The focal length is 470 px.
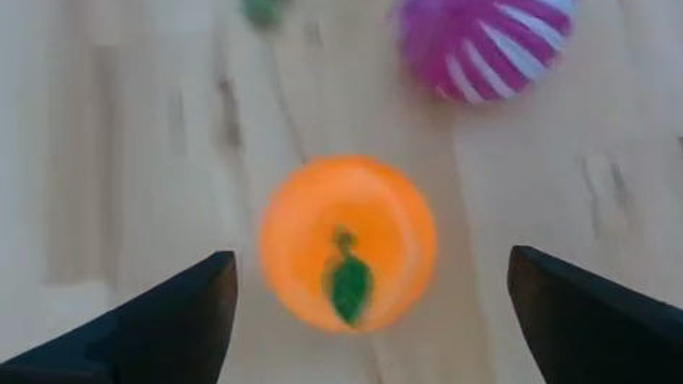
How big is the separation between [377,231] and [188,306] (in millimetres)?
58

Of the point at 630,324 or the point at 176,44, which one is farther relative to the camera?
the point at 176,44

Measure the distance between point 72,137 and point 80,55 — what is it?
1.33 inches

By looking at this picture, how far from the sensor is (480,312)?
16.3 centimetres

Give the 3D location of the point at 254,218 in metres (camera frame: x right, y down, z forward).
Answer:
(-0.032, 0.010, 0.170)

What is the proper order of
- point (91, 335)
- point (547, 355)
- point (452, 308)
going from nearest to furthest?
point (91, 335)
point (547, 355)
point (452, 308)

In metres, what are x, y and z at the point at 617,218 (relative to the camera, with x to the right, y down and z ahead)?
(0.097, 0.009, 0.166)

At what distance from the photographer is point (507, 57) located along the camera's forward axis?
0.453 feet

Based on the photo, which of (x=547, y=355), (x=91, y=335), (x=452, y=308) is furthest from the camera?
(x=452, y=308)

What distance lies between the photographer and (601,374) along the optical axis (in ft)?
0.251

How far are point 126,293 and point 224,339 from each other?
9.0cm

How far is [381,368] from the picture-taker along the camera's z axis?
161 millimetres

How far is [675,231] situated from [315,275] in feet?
0.427

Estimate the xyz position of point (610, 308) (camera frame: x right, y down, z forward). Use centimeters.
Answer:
(4.2, 1.8, 7.4)

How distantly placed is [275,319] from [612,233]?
4.81 inches

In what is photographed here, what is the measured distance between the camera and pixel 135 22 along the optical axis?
18.3 cm

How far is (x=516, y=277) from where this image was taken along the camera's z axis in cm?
10.5

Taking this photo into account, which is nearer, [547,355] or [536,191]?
[547,355]

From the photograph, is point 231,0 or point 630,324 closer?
point 630,324

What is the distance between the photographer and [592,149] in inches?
6.69

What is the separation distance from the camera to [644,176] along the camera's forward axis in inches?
6.61

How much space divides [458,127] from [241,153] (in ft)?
0.264

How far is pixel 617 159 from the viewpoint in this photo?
0.169 meters
